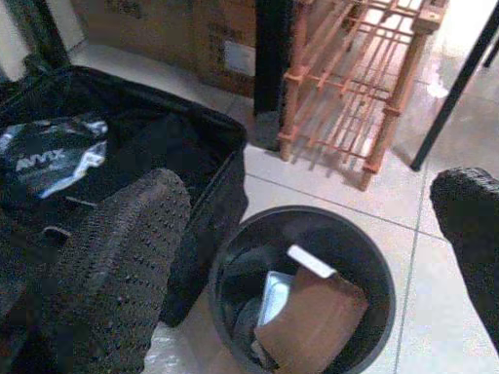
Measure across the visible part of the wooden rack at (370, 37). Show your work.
Real size ≈ 21.9 cm
Edge pixels: (295, 9), (420, 56)
Size in pixels = sqrt((420 - 295)^2 + (56 - 9)^2) = 134 px
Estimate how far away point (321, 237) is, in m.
0.633
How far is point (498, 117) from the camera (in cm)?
109.8
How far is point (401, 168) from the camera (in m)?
0.957
